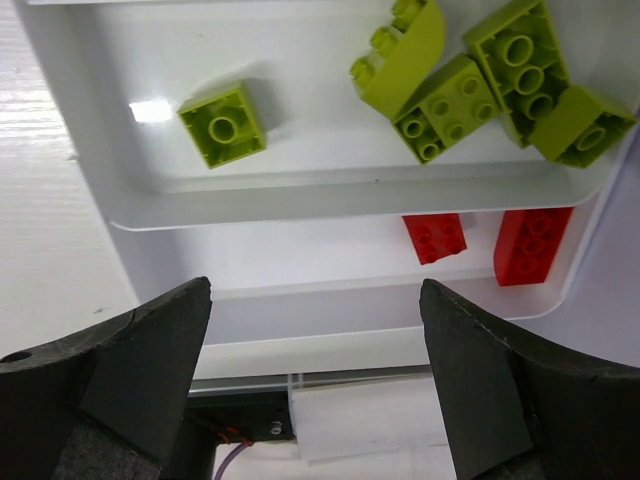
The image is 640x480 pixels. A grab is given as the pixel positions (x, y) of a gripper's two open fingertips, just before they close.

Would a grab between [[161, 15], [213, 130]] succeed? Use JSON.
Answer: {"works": false, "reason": "finger_hits_object"}

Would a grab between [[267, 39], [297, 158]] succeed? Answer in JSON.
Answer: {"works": false, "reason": "slips"}

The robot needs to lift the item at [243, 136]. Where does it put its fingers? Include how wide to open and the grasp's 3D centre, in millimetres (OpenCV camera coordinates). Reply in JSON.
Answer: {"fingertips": [[181, 135], [278, 99]], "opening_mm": 55, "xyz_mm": [-51, -62, 202]}

